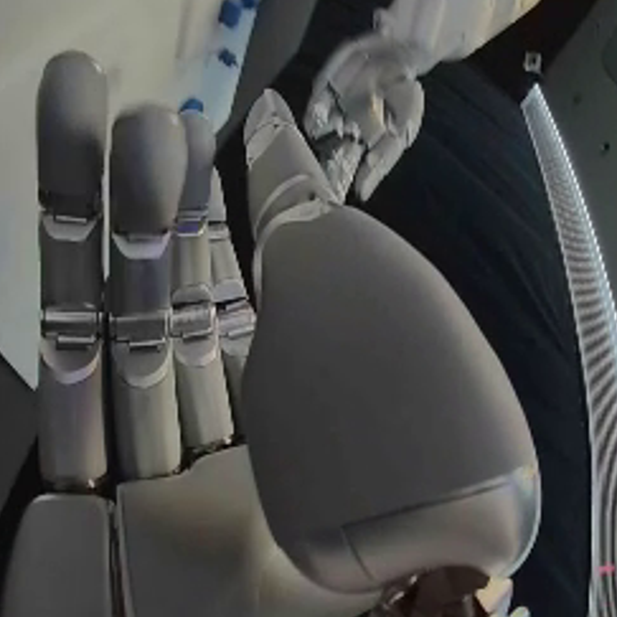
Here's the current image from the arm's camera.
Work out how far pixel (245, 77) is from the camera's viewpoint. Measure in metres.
0.48 m

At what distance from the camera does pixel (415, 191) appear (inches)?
51 in

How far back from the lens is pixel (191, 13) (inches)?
9 in

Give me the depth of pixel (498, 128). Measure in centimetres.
202 cm

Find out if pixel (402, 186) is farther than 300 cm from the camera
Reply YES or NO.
NO

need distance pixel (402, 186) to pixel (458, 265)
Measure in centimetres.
34 cm

